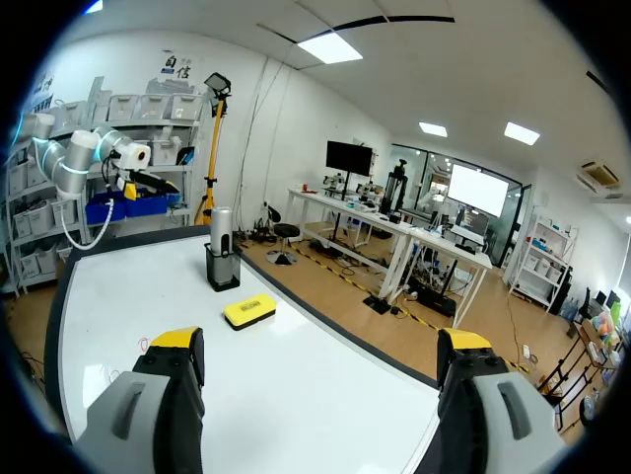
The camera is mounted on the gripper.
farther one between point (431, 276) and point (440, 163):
Point (440, 163).
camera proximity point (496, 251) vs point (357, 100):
Point (357, 100).
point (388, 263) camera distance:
291 cm.
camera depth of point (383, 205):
396 cm.
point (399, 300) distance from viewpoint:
201 cm.
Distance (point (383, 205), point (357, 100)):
222 cm.
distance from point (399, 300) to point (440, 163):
468 cm.
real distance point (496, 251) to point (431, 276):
388 cm.
